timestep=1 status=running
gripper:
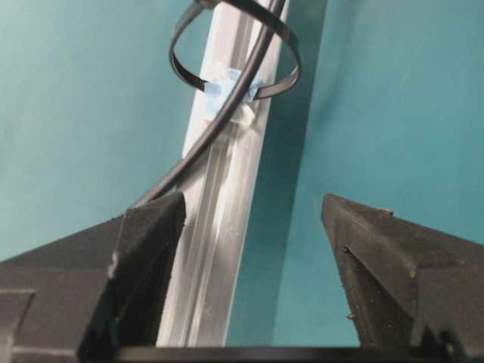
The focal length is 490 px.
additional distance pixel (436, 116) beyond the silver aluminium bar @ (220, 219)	5.1 cm
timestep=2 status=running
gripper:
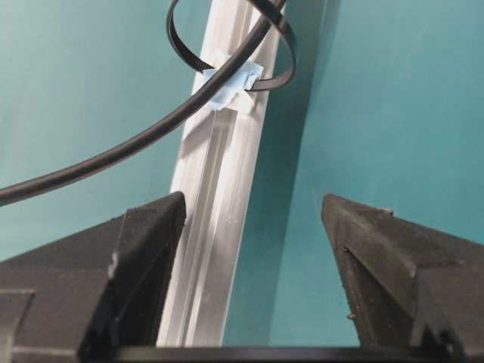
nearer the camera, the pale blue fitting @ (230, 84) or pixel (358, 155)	The pale blue fitting @ (230, 84)
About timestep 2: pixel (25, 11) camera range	21.3 cm
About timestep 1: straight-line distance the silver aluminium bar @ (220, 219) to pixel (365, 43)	11.8 cm
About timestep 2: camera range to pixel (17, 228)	19.5 cm
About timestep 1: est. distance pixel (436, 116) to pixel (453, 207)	4.3 cm
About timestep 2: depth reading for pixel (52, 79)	20.8 cm
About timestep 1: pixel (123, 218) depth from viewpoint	11.9 cm
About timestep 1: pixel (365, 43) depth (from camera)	23.4 cm
